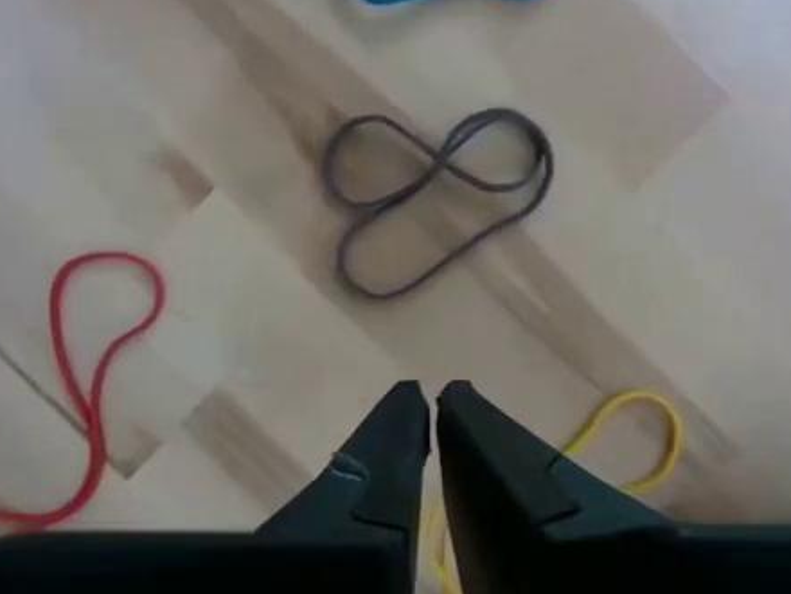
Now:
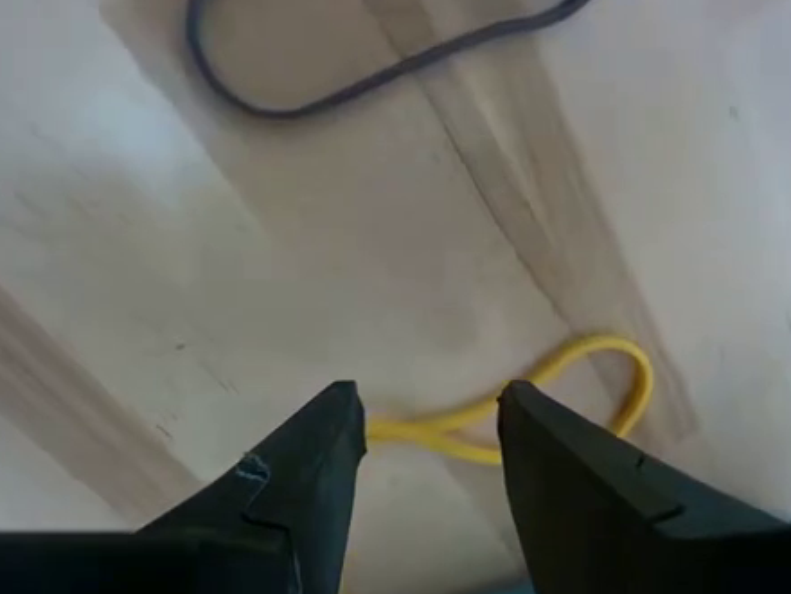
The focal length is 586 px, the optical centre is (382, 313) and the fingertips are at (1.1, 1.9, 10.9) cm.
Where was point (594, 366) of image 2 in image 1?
[630, 415]
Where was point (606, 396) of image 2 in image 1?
[650, 438]
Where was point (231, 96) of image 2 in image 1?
[363, 290]
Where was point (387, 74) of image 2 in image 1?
[443, 262]
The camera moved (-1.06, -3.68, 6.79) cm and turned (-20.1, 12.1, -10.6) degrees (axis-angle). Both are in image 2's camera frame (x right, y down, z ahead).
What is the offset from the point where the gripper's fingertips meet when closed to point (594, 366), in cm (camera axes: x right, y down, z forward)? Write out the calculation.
Same point in image 1: (630, 415)
Lens distortion: small
Without the rotation = (630, 415) rotated by (20.1, -12.1, 10.6) degrees = (490, 238)
Parallax in y = 238 − 366 = -128 px
Pixels from centre = 238 − 313 = -75 px
Depth = (focal length × move down − pixels from centre × move ahead) / parallax = (586 × (-3.68) − (-75) × 6.79) / (-128) = (-2156.48 − (-509.25)) / (-128) = -1647.23 / (-128) = 12.9 cm
Right of the camera = (x − centre x) × depth / focal length = (594 − 382) × 12.9 / 586 = 4.7 cm
Down from the camera = (y − centre y) × depth / focal length = (366 − 313) × 12.9 / 586 = 1.2 cm
Offset = (right, down, depth) − fingertips = (4.7, 1.2, 12.9) − (1.1, 1.9, 10.9) = (3.6, -0.7, 2.0) cm
If I closed now, would that point be between the fingertips? no
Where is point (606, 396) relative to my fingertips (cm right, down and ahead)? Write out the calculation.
Same point in image 1: (650, 438)
Lens distortion: small
Without the rotation = (650, 438) rotated by (20.1, -12.1, 10.6) degrees = (501, 261)
Parallax in y = 261 − 396 = -135 px
Pixels from centre = 261 − 313 = -52 px
Depth = (focal length × move down − pixels from centre × move ahead) / parallax = (586 × (-3.68) − (-52) × 6.79) / (-135) = (-2156.48 − (-353.08)) / (-135) = -1803.4 / (-135) = 13.4 cm
Right of the camera = (x − centre x) × depth / focal length = (606 − 382) × 13.4 / 586 = 5.1 cm
Down from the camera = (y − centre y) × depth / focal length = (396 − 313) × 13.4 / 586 = 1.9 cm
Offset = (right, down, depth) − fingertips = (5.1, 1.9, 13.4) − (1.1, 1.9, 10.9) = (4.0, 0.0, 2.5) cm
If I closed now, would that point be between the fingertips? no
